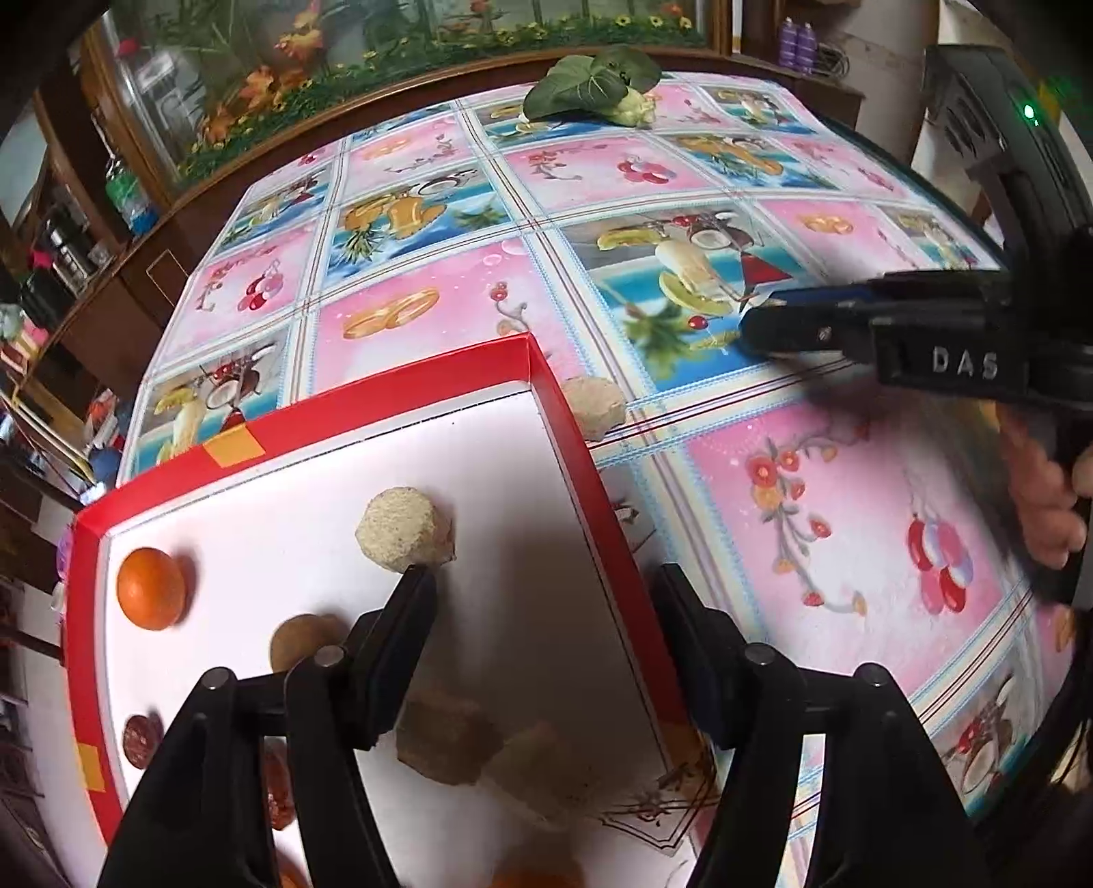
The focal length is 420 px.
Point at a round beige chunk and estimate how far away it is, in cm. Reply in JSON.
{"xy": [598, 402], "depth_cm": 14.1}
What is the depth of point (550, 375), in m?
0.133
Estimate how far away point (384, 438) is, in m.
0.153
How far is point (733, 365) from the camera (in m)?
0.159
